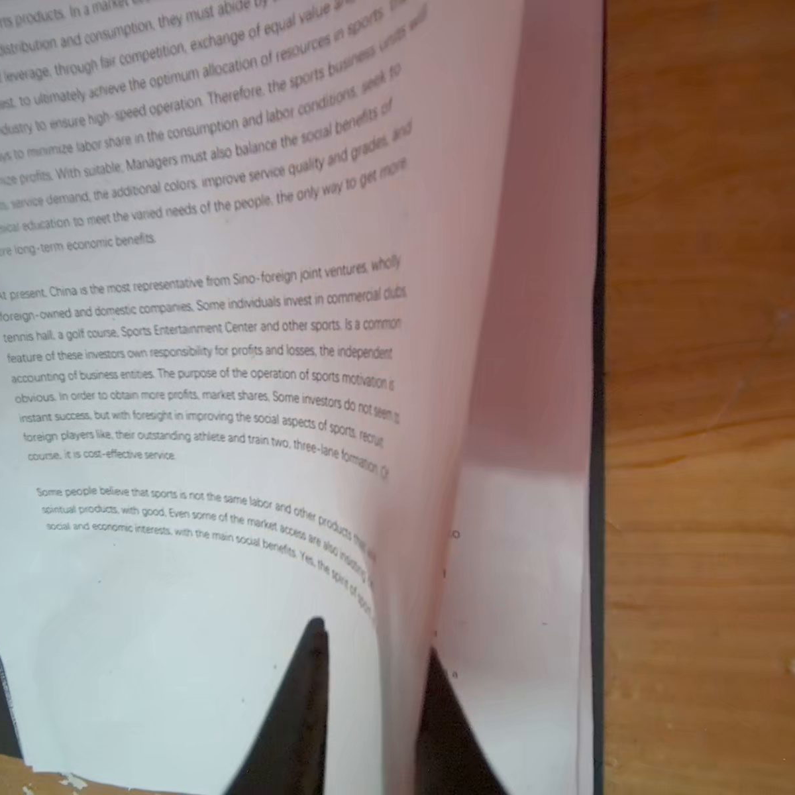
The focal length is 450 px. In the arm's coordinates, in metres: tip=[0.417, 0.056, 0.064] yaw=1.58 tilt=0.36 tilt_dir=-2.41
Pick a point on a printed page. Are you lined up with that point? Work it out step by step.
Printed page: at (199, 189)
Going straight down, the gripper lands at: (391, 536)
Error right in the image ≈ -0.055 m
Error up in the image ≈ 0.094 m
Image right, in the arm's axes = (cos(yaw), sin(yaw)) = (cos(1.58), sin(1.58)) = (-0.009, 1.000)
Image up, in the arm's axes = (-sin(yaw), cos(yaw)) = (-1.000, -0.009)
Move = error right · image right + error up · image up = -0.055 · (-0.009, 1.000) + 0.094 · (-1.000, -0.009) = (-0.094, -0.056) m
New position = tip + move = (0.417, 0.056) + (-0.094, -0.056) = (0.323, 0.000) m
Length of the move = √((-0.094)² + (-0.056)²) = 0.109 m
Lined up (within 0.02 m)? 0.109 ≥ 0.02, so no
